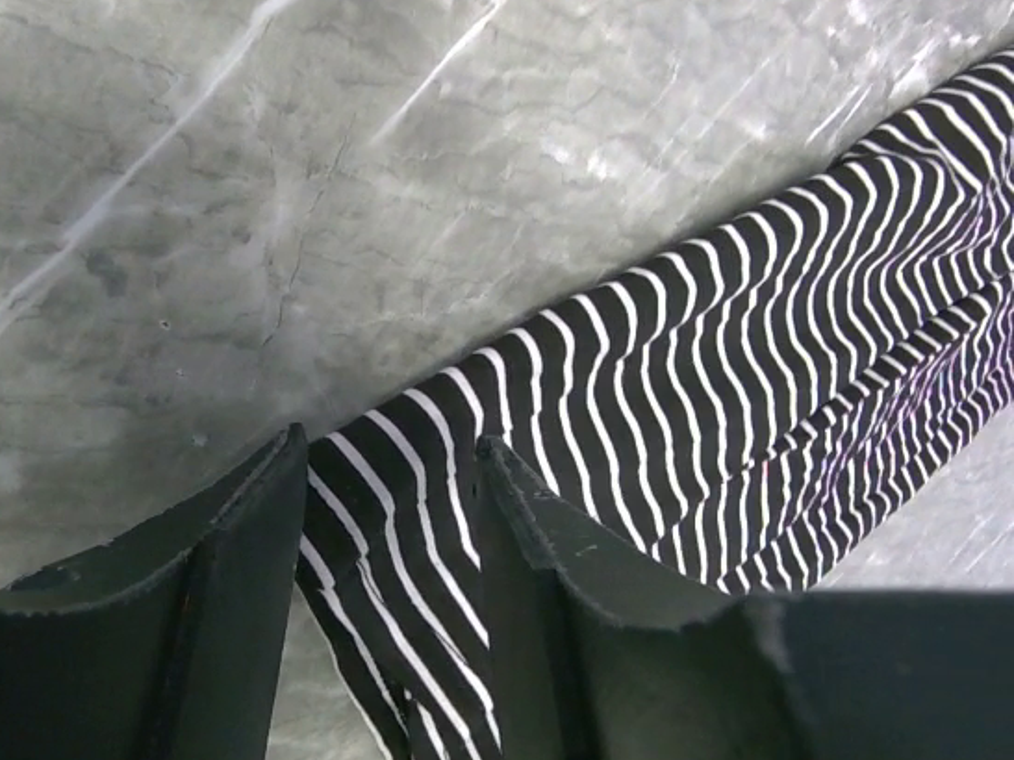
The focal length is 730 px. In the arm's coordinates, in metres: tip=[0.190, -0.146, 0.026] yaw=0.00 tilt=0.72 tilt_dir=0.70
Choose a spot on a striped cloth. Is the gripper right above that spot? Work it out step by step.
Striped cloth: at (740, 403)
Going straight down, the gripper lands at: (348, 413)
Gap right in the image ≈ 0.134 m
Gap up in the image ≈ -0.032 m
Image right, in the arm's axes = (cos(yaw), sin(yaw)) = (cos(0.00), sin(0.00)) = (1.000, 0.000)
Image up, in the arm's axes = (-sin(yaw), cos(yaw)) = (0.000, 1.000)
Move = gap right * image right + gap up * image up = 0.134 * (1.000, 0.000) + (-0.032) * (0.000, 1.000) = (0.134, -0.032) m
New position = tip + move = (0.190, -0.146) + (0.134, -0.032) = (0.324, -0.178) m
Length of the move = sqrt(0.134^2 + (-0.032)^2) = 0.138 m
Lined up (within 0.02 m)? 0.138 >= 0.02, so no
